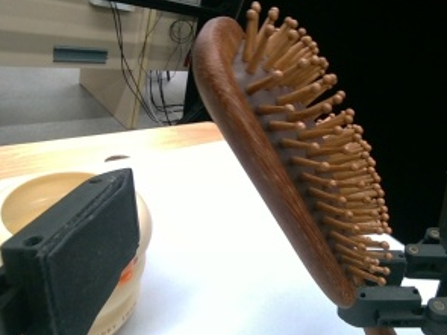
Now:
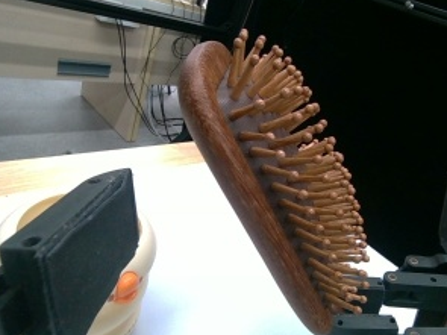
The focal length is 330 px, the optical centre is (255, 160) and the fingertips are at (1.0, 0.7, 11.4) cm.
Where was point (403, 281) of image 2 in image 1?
[425, 253]
